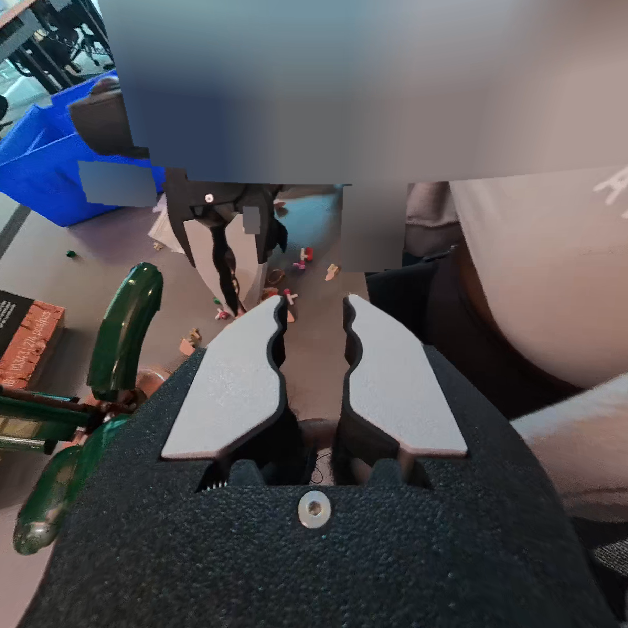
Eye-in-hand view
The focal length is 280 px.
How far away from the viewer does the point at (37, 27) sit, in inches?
76.2 in.
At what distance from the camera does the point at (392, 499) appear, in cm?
5.0 cm.
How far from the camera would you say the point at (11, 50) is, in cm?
175.0 cm.
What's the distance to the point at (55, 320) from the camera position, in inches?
11.3 in.
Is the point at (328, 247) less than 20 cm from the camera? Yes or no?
No.
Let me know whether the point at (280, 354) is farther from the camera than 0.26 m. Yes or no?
No.
